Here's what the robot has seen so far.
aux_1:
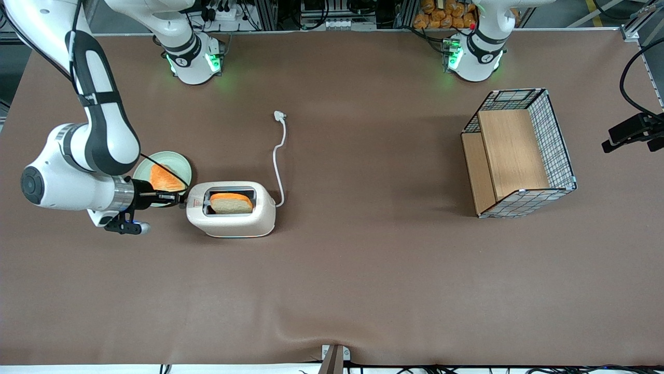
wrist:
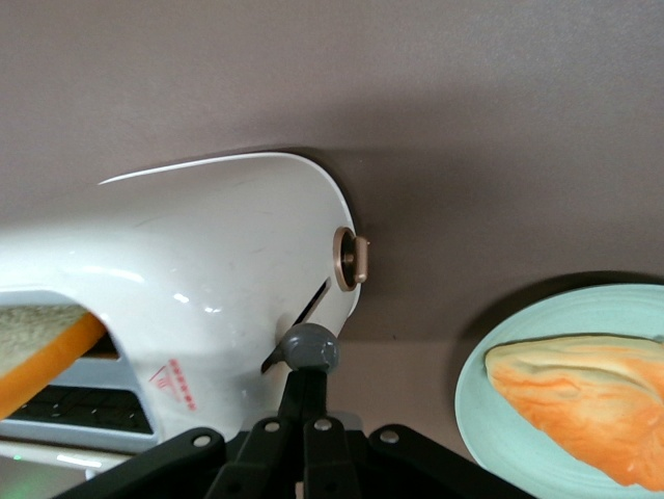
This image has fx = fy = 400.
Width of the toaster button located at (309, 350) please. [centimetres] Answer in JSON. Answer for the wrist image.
{"value_cm": 2.4}
